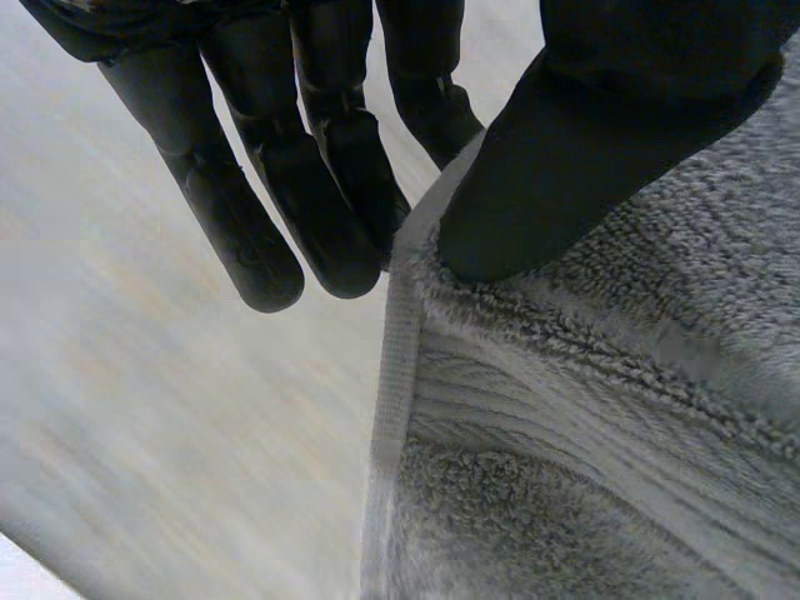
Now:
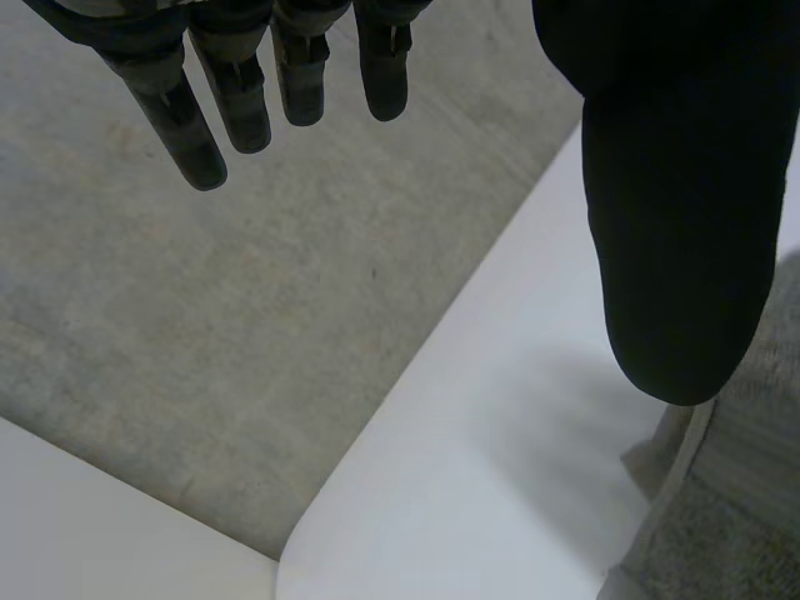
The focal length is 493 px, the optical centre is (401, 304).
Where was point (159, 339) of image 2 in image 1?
[194, 476]
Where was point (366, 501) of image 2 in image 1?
out of view
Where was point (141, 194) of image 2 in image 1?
[207, 332]
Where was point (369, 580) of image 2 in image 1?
out of view
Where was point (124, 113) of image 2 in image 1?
[208, 255]
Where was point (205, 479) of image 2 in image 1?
out of view
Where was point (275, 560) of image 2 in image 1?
out of view
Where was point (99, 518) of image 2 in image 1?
out of view
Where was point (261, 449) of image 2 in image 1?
out of view
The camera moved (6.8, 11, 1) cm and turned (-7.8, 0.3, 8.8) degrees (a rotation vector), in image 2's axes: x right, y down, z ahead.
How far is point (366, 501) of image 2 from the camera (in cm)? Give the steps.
In image 1: out of view, so can't triangulate
Estimated depth ≈ 48.3 cm
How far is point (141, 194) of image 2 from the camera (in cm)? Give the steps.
In image 1: (207, 332)
Lens distortion: small
With the camera's turn undone = (207, 332) rotated by (7.8, -0.3, -8.8) degrees = (206, 295)
Shift in y = 295 − 194 = 101 px
Pixels from centre = 295 − 304 = -9 px
Depth = (focal length × move down − pixels from centre × move ahead) / shift = (493 × 11 − (-9) × 1) / 101 = (5423 − (-9)) / 101 = 5432 / 101 = 53.8 cm
